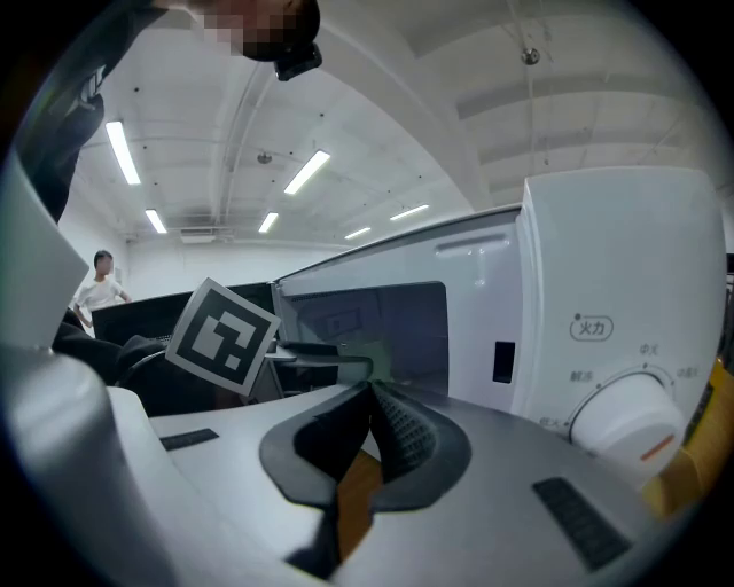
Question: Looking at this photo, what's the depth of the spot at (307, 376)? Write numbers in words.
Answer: Sixteen centimetres.

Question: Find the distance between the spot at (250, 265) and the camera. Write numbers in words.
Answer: Five hundred fifty centimetres.

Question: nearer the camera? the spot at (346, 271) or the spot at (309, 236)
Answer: The spot at (346, 271).

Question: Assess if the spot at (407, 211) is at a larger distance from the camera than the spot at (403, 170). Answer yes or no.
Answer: Yes.

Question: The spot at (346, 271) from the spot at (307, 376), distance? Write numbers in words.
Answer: Twelve centimetres.

